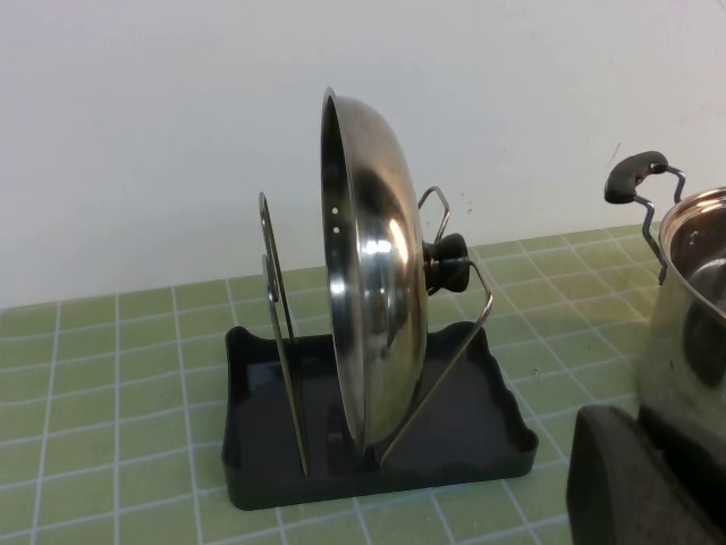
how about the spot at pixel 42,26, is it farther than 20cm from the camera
yes
